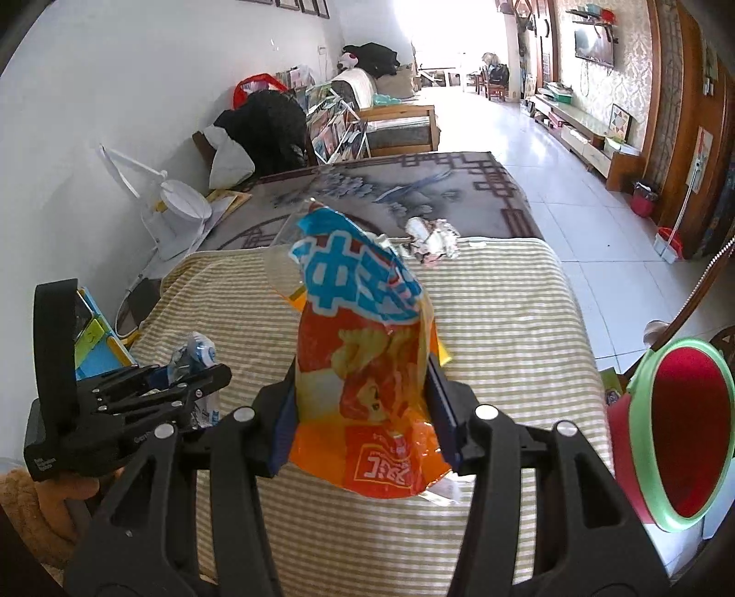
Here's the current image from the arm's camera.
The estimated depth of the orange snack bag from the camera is 97 millimetres.
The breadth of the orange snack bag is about 46 millimetres.
